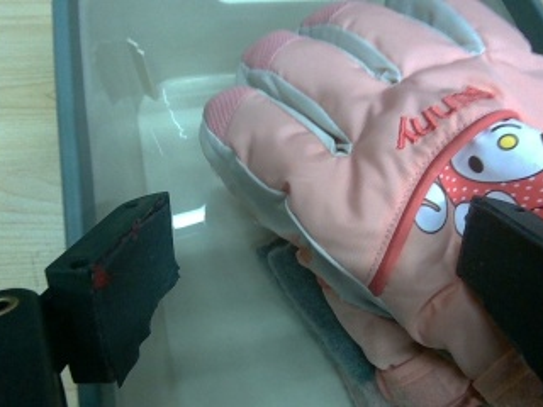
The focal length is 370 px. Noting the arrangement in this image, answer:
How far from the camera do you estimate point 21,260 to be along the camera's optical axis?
0.169m

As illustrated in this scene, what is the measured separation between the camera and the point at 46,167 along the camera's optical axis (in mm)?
188

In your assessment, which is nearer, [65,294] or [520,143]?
[65,294]

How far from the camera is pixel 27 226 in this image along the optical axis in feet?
0.575

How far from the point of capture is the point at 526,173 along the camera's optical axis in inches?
3.12

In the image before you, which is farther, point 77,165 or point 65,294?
point 77,165

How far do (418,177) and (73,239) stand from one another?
85mm

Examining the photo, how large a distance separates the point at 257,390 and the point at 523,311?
0.410ft

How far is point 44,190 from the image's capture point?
0.183 m

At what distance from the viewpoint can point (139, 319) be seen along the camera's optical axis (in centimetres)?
7.9

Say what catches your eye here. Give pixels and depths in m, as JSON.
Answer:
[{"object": "pink glove", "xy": [397, 170], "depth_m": 0.093}]

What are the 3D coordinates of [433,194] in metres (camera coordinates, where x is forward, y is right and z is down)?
(0.090, 0.040, -0.002)

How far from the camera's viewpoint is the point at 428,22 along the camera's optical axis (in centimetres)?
11.0

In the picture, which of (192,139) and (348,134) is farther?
(192,139)

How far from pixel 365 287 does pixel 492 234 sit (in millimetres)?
35

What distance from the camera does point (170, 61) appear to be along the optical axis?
0.199 metres

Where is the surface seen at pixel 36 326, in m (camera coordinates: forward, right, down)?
(0.057, -0.036, 0.019)
